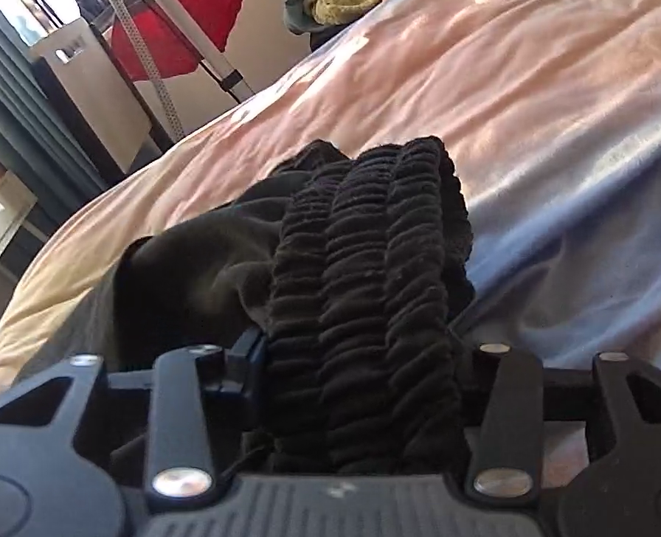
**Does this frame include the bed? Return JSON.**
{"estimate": true}

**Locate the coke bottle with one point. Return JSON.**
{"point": null}

